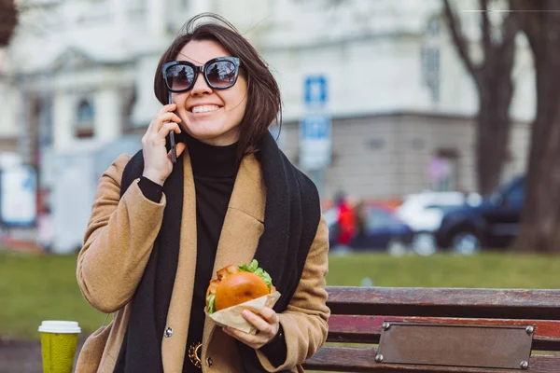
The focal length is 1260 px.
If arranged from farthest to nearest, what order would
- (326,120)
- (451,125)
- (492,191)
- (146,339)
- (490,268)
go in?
(451,125), (492,191), (326,120), (490,268), (146,339)

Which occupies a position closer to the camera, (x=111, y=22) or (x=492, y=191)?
(x=492, y=191)

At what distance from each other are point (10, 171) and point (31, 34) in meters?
20.8

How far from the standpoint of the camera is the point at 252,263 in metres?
3.47

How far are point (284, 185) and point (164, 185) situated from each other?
1.15 ft

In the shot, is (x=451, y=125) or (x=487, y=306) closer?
(x=487, y=306)

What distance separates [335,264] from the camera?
17.0 metres

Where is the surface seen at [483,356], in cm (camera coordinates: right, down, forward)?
(67, 56, 414)

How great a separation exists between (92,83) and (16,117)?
4.83 metres

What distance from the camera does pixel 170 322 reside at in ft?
11.8

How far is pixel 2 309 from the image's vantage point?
45.4 feet

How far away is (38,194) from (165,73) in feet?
128

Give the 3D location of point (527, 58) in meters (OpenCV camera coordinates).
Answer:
(9.13, -4.73, 46.31)

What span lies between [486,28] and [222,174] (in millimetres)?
19472

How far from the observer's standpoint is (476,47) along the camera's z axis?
43812 mm

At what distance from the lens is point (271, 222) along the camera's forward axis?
12.0 feet

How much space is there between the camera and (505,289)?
14.0 ft

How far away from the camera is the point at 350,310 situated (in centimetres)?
452

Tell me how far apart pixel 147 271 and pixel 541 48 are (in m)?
14.5

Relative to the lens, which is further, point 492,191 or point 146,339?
point 492,191

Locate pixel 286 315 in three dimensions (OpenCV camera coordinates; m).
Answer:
(0.02, 0.38, 3.72)

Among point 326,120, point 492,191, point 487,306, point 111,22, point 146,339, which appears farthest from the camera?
point 111,22

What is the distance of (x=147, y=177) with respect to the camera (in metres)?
3.62
